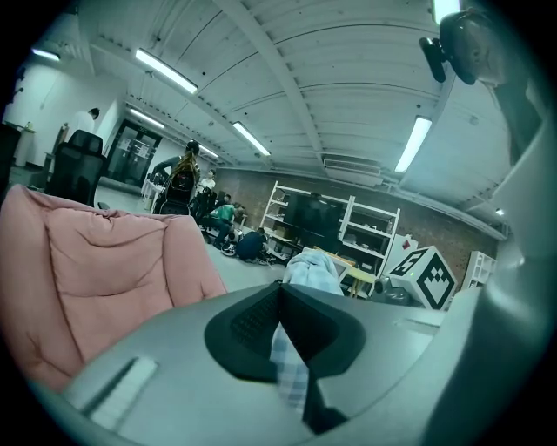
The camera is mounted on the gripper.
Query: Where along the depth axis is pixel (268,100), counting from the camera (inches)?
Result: Pixel (268,100) sits about 76.4 inches away.
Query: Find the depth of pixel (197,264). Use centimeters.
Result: That's 43.5 centimeters.
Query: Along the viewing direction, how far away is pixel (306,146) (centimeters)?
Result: 310.4 centimeters or so.
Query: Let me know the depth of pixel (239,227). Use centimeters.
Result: 470.9 centimeters from the camera.
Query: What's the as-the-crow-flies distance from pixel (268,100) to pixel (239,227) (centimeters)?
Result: Straight line: 393.2 centimeters.
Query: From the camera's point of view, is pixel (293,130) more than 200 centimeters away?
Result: yes
